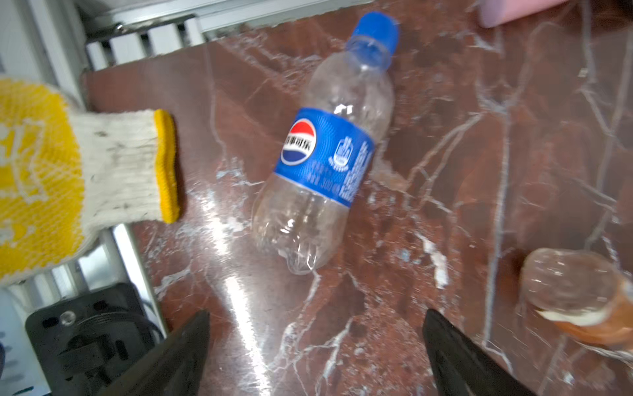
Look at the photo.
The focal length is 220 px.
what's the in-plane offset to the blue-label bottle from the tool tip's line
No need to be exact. Right: 8 mm, up: 46 mm
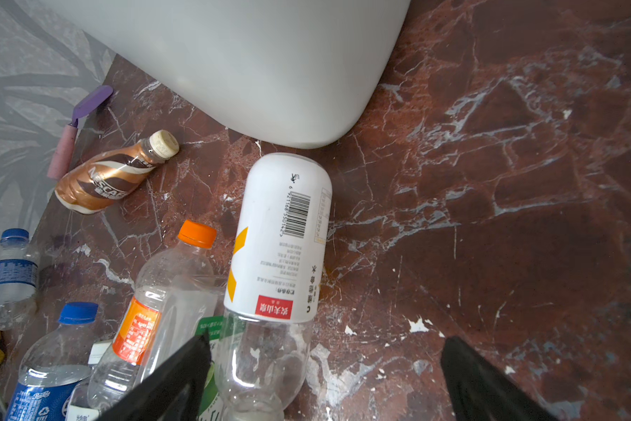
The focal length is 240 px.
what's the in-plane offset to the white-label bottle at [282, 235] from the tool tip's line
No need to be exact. Left: 24 mm, up: 4 mm
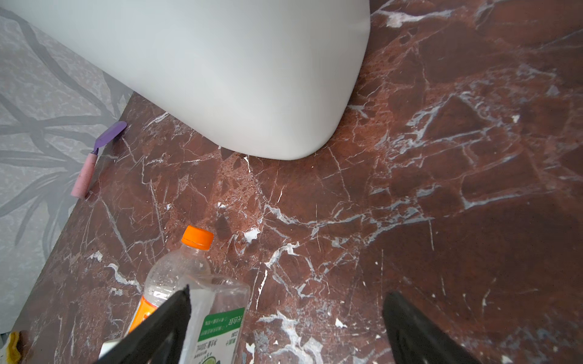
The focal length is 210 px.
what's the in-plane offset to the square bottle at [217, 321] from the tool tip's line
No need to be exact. Left: 52 mm, down: 83 mm
